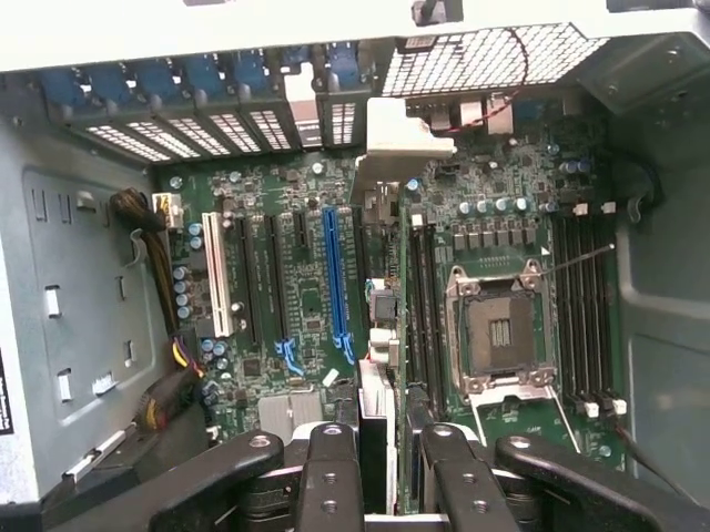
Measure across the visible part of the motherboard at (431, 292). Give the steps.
Actual size ≈ 31.8 cm
Opposite edges: (178, 305), (616, 283)
Apparent size = √((616 - 178)² + (305 - 283)²) = 439 px
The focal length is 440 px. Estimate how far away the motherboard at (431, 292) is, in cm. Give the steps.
Depth = focal length × actual size / apparent size = 440 × 31.8 / 439 = 31.9 cm
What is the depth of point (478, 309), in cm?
31.6
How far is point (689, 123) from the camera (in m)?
0.244
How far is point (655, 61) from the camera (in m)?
0.212
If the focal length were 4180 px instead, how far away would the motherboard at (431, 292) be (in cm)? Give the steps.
Depth = focal length × actual size / apparent size = 4180 × 31.8 / 439 = 302.8 cm
